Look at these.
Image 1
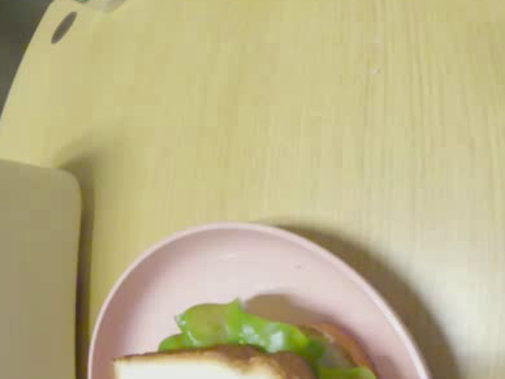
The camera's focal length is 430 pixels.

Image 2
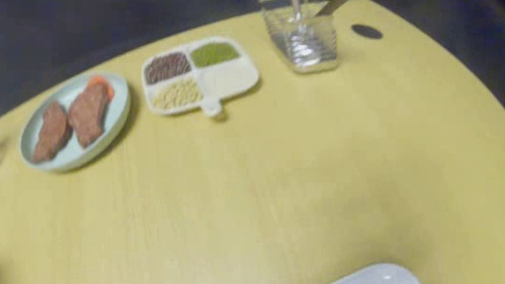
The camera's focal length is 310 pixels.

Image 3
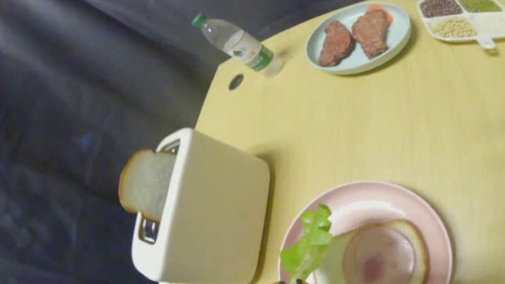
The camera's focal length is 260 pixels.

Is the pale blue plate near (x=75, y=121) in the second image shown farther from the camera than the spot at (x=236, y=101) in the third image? No.
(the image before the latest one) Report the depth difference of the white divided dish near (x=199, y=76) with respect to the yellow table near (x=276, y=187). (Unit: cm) About 11.4 centimeters.
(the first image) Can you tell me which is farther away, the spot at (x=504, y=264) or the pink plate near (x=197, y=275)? The pink plate near (x=197, y=275).
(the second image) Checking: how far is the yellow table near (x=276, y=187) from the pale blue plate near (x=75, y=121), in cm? About 31.9 centimeters.
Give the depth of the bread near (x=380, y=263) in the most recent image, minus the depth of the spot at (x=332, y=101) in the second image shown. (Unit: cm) -19.3 centimeters.
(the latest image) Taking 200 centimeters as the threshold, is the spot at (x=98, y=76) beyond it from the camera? No.
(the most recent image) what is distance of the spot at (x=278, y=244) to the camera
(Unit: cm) About 35.1 centimeters.
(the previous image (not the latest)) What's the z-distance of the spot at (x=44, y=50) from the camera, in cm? About 54.5 centimeters.
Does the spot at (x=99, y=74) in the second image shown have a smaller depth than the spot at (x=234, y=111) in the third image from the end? No.
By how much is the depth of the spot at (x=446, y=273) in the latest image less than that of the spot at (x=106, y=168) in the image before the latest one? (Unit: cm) 20.6 centimeters.
